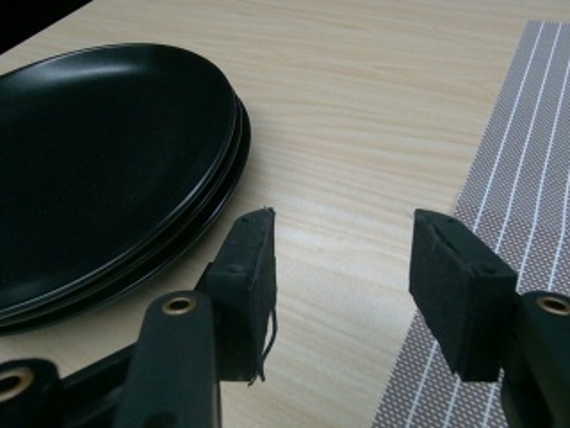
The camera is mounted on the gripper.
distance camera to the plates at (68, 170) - 25.0 centimetres
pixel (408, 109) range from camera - 26.4 centimetres
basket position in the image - no basket in view
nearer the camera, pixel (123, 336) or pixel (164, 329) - pixel (164, 329)
